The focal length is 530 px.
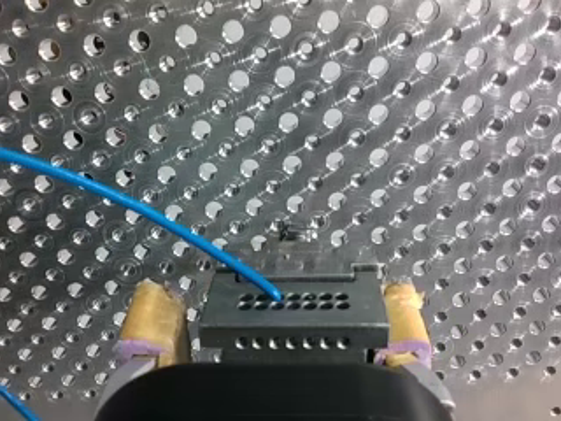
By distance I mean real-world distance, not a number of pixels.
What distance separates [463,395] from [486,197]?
119mm

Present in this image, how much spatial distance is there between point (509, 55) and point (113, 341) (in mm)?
238

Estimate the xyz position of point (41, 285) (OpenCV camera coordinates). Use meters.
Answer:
(-0.125, 0.039, 0.272)

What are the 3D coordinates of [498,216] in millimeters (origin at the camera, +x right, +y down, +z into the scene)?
(102, 3, 251)

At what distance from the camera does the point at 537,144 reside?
0.777ft

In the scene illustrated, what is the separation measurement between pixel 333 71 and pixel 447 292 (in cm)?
12.5

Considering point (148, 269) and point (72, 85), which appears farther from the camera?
point (148, 269)

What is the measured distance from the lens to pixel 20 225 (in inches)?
10.26

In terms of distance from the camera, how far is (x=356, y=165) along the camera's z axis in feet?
0.797

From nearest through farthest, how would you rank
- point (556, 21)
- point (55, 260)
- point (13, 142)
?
point (556, 21) < point (13, 142) < point (55, 260)

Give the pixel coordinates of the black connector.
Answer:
(290, 325)

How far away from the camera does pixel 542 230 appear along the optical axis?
0.830ft

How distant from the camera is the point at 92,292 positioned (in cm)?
27.4

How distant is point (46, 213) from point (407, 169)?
174mm

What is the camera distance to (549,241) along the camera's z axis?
0.255m

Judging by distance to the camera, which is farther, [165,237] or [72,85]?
[165,237]

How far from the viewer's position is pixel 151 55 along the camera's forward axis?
226mm

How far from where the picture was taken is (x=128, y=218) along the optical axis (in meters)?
0.256
